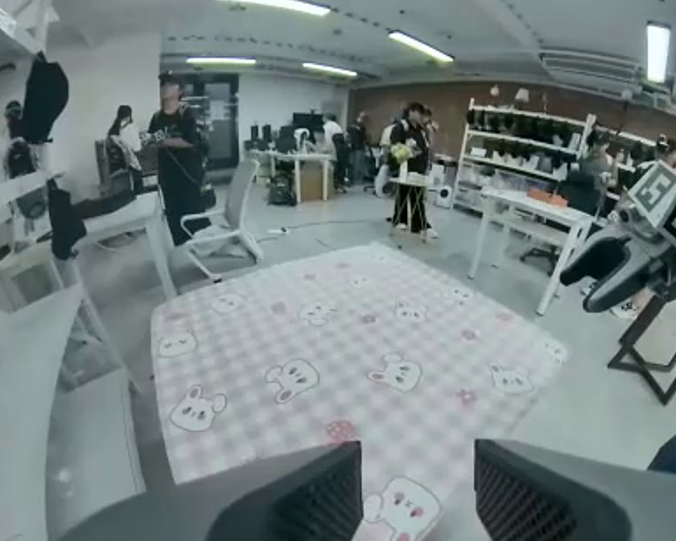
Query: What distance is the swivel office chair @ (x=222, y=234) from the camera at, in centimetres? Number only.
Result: 131.7
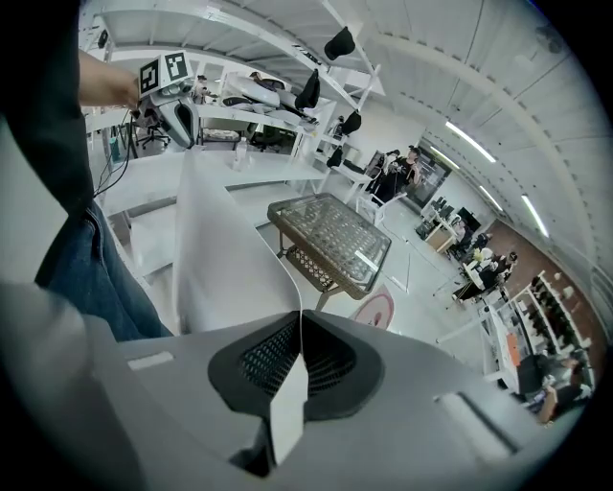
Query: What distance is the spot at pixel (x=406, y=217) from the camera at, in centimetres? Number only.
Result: 407.8
